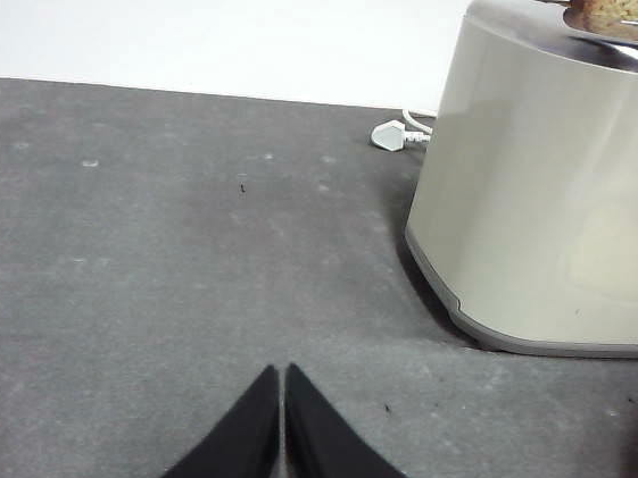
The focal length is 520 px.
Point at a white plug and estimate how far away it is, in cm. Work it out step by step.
Position in the image: (389, 135)
Edges: (393, 150), (405, 126)
Span in pixels = sqrt((405 - 393)**2 + (150 - 126)**2) = 27 px
Actual span ~ 3.0 cm
Distance from the camera = focal length * actual span / span in pixels = 520 * 3.0 / 27 = 57.8 cm
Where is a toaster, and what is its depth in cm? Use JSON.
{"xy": [522, 226], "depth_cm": 26.9}
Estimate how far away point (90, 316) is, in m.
0.314
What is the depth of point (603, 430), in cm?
27.9
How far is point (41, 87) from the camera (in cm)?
66.2
